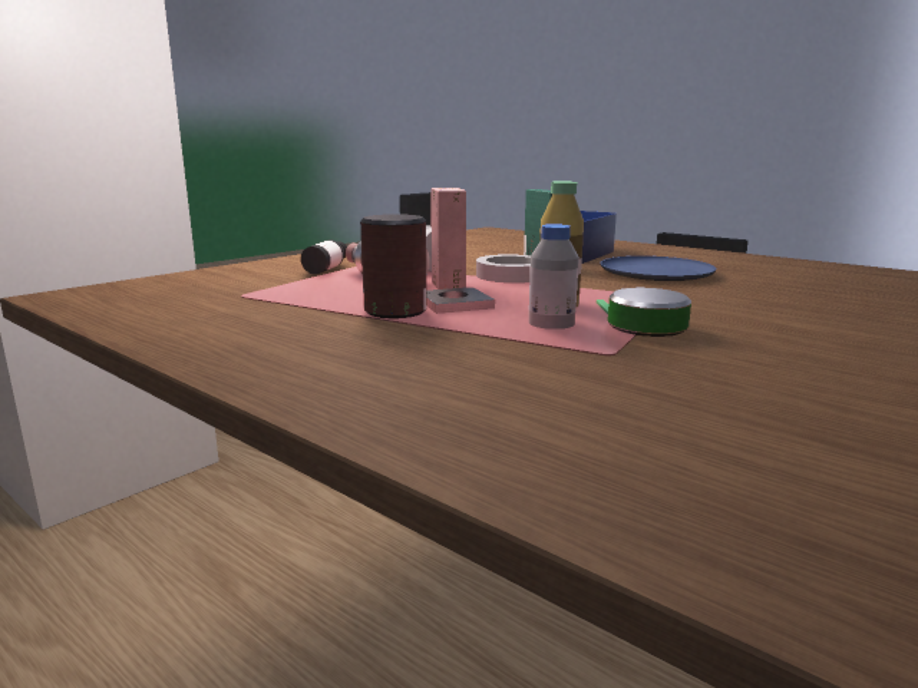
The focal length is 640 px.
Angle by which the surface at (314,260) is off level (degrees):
90
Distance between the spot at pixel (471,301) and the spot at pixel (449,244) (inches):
4.7
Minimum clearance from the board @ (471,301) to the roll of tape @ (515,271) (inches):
3.7
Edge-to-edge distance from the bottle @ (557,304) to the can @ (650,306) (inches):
1.4
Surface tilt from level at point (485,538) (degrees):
89
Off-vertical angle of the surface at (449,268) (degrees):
0
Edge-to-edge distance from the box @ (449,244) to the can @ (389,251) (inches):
3.2
